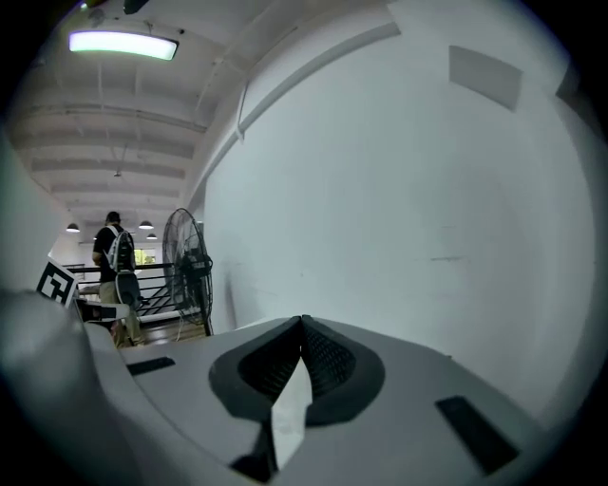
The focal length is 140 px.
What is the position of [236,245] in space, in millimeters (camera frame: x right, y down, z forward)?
(-461, 1, 933)

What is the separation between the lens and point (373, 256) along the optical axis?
1.277ft

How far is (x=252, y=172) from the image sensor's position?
0.815 meters

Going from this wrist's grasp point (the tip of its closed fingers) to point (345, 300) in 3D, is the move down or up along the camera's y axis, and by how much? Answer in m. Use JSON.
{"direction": "down", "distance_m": 0.128}

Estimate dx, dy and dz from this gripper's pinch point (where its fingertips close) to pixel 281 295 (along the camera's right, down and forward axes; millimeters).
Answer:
(-93, 179, 531)

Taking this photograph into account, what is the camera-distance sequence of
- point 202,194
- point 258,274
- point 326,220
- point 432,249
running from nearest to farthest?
point 432,249 → point 326,220 → point 258,274 → point 202,194

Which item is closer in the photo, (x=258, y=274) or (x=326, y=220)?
(x=326, y=220)

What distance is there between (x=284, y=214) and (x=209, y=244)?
1.177 m

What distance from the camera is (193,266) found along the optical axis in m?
0.786

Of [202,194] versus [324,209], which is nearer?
[324,209]

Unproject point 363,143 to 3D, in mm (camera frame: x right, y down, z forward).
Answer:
(196, -332, 393)

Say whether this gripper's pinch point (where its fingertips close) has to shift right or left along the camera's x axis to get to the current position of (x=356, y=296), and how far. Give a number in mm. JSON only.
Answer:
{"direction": "right", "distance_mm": 173}

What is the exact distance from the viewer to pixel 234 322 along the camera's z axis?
1.010 meters

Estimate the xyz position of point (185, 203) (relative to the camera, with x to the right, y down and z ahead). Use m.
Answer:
(-2.608, -0.927, 2.606)

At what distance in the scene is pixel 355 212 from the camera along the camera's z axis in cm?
42.3

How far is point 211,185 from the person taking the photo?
1.390 metres

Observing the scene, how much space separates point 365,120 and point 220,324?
1.830 m

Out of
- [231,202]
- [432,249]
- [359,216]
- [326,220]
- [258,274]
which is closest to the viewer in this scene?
[432,249]

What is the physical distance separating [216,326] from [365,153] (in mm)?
1952

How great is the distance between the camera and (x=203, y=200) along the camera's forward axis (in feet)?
6.288

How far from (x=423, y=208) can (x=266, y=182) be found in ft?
2.276

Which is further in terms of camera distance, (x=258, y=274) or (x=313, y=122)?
(x=258, y=274)

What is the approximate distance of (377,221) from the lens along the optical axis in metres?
0.382

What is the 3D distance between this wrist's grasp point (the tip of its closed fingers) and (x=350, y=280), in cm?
36.8

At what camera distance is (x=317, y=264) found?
1.688 ft

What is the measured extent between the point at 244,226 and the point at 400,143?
0.858 m

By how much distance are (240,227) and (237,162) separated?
0.543 meters
